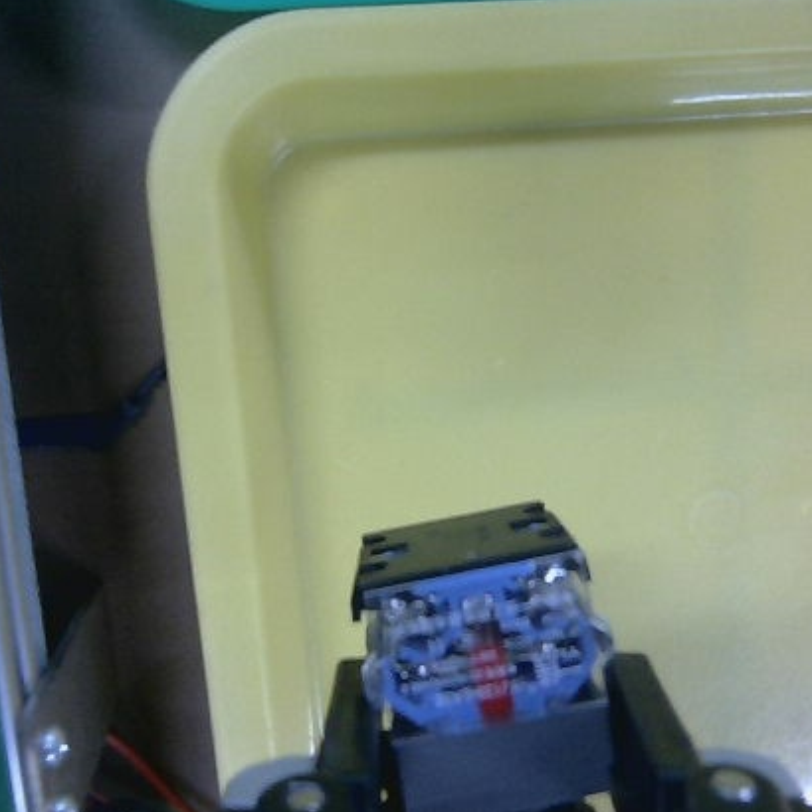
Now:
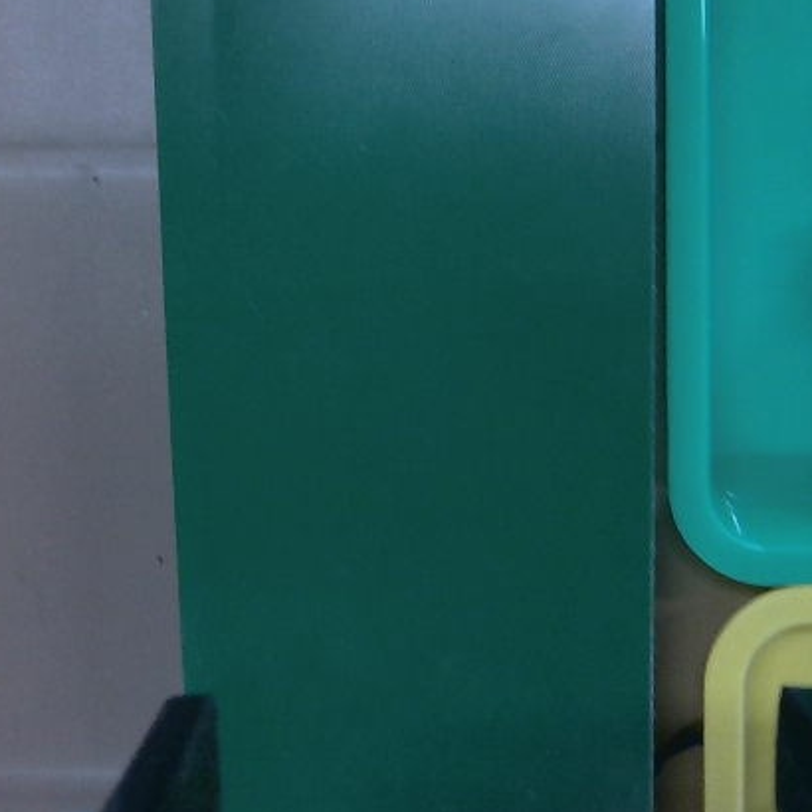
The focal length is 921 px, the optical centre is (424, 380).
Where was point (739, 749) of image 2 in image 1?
[230, 321]
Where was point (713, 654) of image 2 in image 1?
[160, 147]
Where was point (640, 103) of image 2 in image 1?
out of view
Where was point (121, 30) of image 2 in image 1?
out of view
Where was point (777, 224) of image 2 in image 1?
out of view
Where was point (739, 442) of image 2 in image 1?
out of view
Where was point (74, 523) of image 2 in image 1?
out of view
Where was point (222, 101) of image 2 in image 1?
out of view
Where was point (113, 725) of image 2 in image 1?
out of view
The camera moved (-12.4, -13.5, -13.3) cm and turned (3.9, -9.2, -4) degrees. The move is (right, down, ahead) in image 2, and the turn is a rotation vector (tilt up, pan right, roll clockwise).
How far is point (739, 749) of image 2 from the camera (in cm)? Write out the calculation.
Same point in image 1: (230, 321)
Lens distortion: small
Without the rotation = (230, 321) rotated by (-3.9, 9.2, 4) degrees = (383, 376)
Shift in y = 376 - 749 = -373 px
Pixels from centre = 376 - 380 = -4 px
Depth = (focal length · move down - pixels from centre · move ahead) / shift = (921 · (-13.5) - (-4) · (-13.3)) / (-373) = (-12433.5 - 53.2) / (-373) = -12486.7 / (-373) = 33.5 cm
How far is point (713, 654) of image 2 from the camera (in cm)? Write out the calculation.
Same point in image 1: (160, 147)
Lens distortion: small
Without the rotation = (160, 147) rotated by (-3.9, 9.2, 4) degrees = (331, 207)
Shift in y = 207 - 654 = -447 px
Pixels from centre = 207 - 380 = -173 px
Depth = (focal length · move down - pixels from centre · move ahead) / shift = (921 · (-13.5) - (-173) · (-13.3)) / (-447) = (-12433.5 - 2300.9) / (-447) = -14734.4 / (-447) = 33.0 cm
